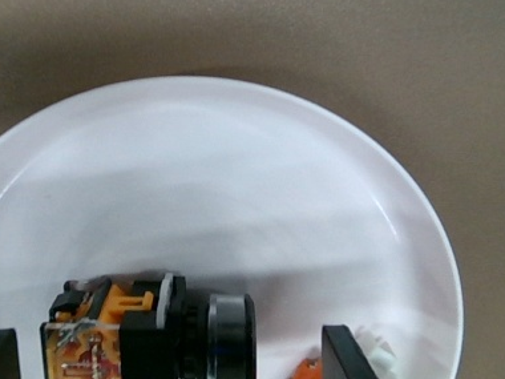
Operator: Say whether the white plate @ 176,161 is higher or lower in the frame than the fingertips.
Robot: In the frame, the white plate @ 176,161 appears higher than the fingertips.
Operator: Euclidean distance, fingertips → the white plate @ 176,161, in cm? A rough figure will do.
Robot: It's 6 centimetres.
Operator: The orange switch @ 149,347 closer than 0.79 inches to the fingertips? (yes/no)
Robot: yes
